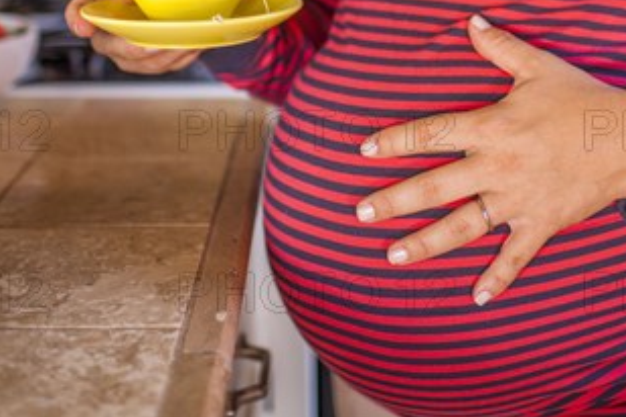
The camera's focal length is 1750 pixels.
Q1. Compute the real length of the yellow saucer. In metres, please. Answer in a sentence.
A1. I'd guess 0.15 meters.

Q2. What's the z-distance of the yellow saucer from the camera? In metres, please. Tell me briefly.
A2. 1.22 meters, roughly.

